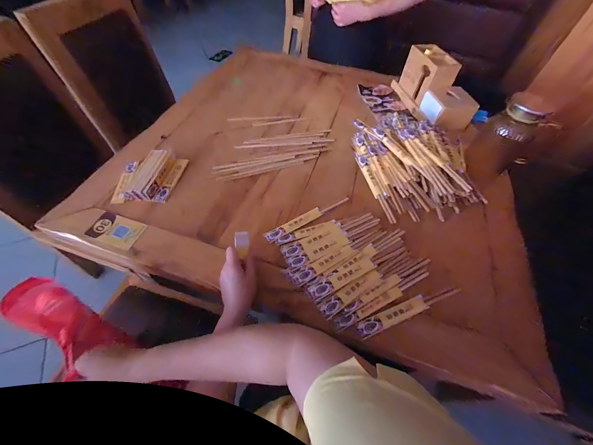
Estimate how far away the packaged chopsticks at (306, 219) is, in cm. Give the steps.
Opposite edges: (265, 239), (348, 197)
Real size ~ 22.7 cm
Size in the image = sqrt((348 - 265)**2 + (239 - 197)**2) = 93 px
Focal length ~ 260 px
Distance from the camera = focal length * real size / size in the image = 260 * 22.7 / 93 = 63.5 cm
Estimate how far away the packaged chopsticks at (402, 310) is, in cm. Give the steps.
Opposite edges: (360, 334), (456, 288)
Real size ~ 21.3 cm
Size in the image = sqrt((456 - 360)**2 + (334 - 288)**2) = 106 px
Distance from the camera = focal length * real size / size in the image = 260 * 21.3 / 106 = 52.2 cm
